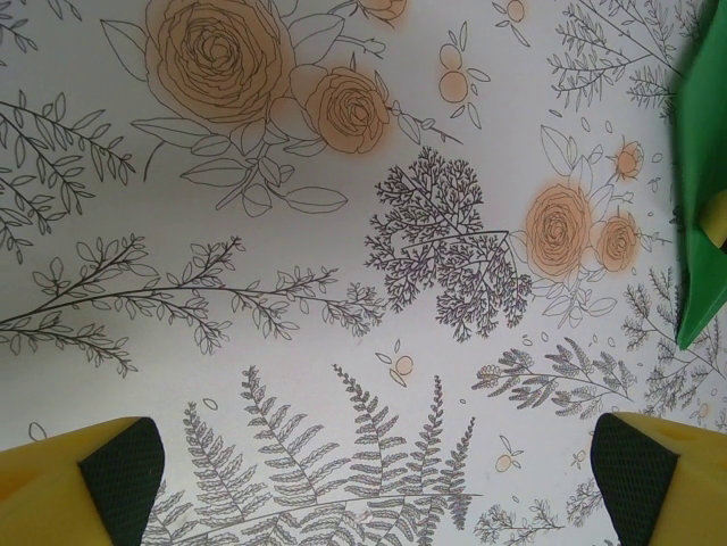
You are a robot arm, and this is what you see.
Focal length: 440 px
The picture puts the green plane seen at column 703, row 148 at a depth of 210 mm.
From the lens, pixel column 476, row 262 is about 173 mm away.
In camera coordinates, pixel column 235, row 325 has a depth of 134 mm.
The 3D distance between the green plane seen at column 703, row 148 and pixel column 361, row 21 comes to 179 mm.
